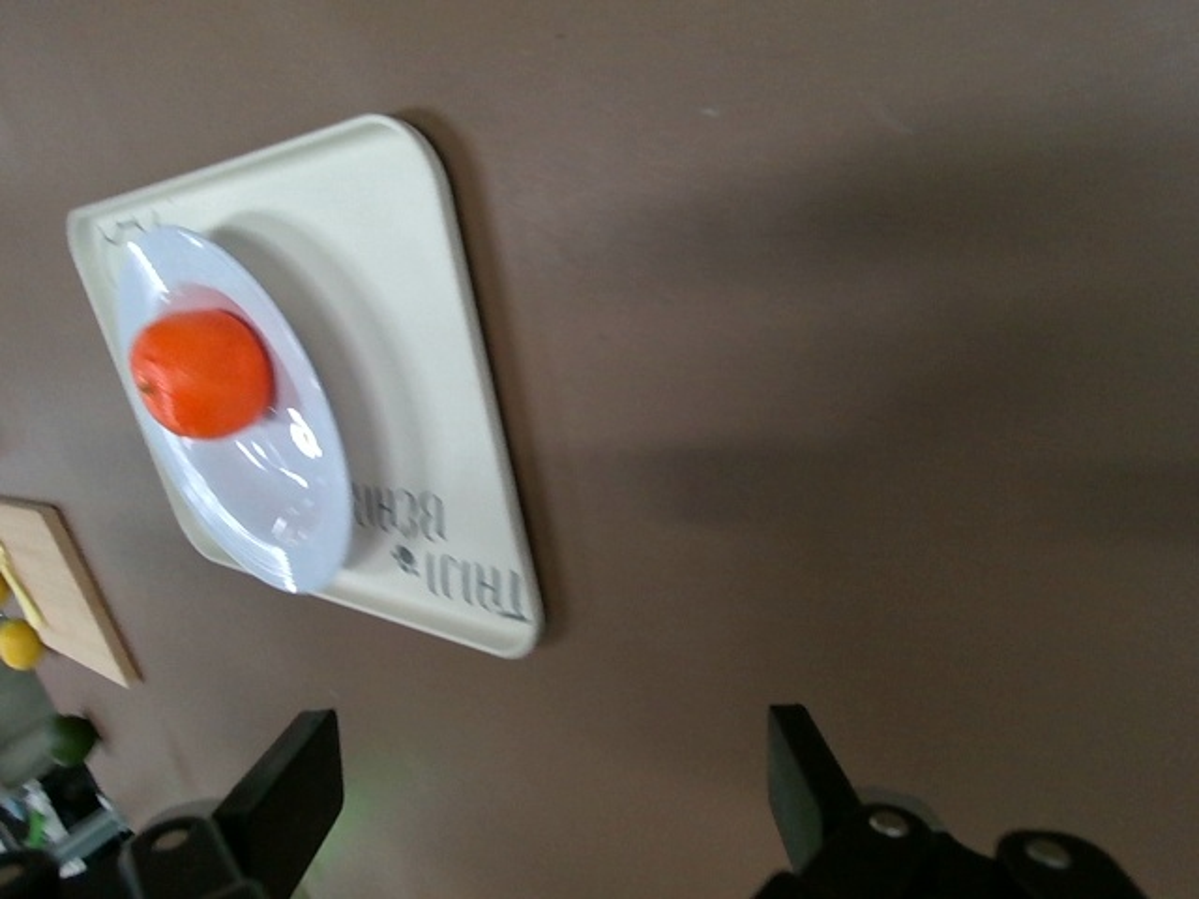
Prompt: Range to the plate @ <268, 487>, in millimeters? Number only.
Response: 489

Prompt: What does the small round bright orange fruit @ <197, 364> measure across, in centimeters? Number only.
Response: 6.6

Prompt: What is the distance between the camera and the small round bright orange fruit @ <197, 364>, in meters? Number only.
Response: 0.380

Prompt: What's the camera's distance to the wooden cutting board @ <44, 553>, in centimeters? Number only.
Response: 85.8

